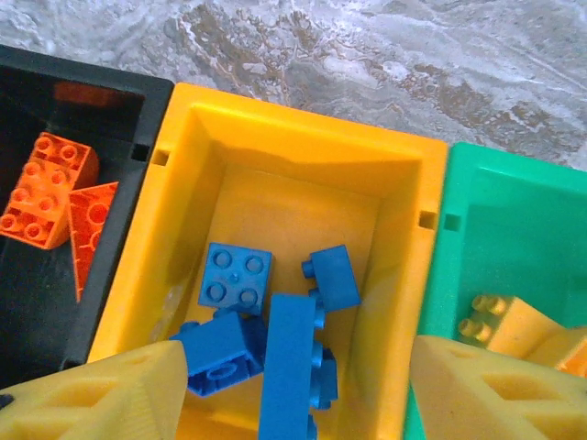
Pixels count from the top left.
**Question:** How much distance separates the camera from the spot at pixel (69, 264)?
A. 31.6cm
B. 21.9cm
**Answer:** B.

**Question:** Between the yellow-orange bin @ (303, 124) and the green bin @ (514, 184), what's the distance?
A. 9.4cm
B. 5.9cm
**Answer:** A.

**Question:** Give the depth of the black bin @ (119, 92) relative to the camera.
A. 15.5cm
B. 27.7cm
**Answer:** A.

